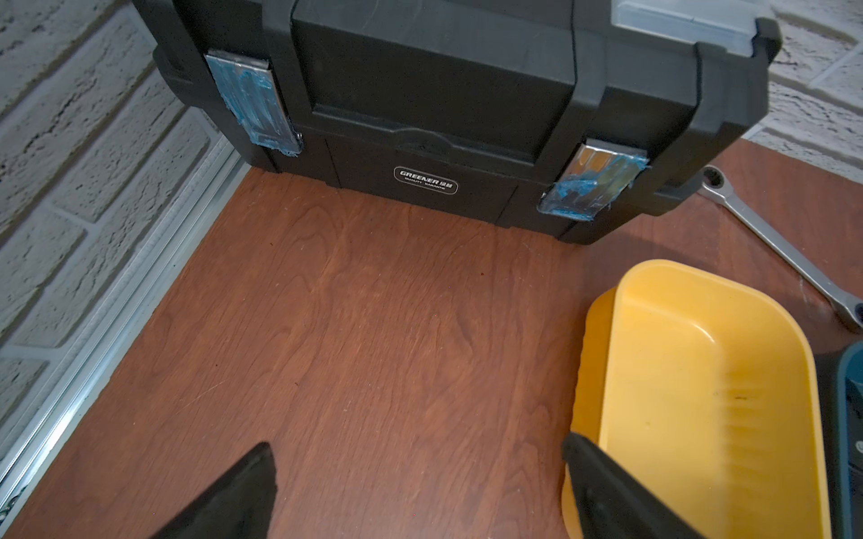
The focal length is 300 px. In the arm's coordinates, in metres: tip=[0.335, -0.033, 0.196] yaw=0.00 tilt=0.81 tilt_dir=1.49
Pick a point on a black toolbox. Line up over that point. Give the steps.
Black toolbox: pixel (442, 105)
Spot straight below the gripper: (408, 406)
Error right in the image ≈ 0.014 m
Error up in the image ≈ 0.185 m
Image right, in the arm's axes = (cos(yaw), sin(yaw)) = (cos(0.00), sin(0.00)) = (1.000, 0.000)
Image up, in the arm's axes = (-sin(yaw), cos(yaw)) = (0.000, 1.000)
Move = error right · image right + error up · image up = 0.014 · (1.000, 0.000) + 0.185 · (0.000, 1.000) = (0.014, 0.185) m
New position = tip + move = (0.335, -0.033) + (0.014, 0.185) = (0.349, 0.152) m
Length of the move = √(0.014² + 0.185²) = 0.186 m
Lined up already (within 0.02 m)? 0.186 ≥ 0.02, so no
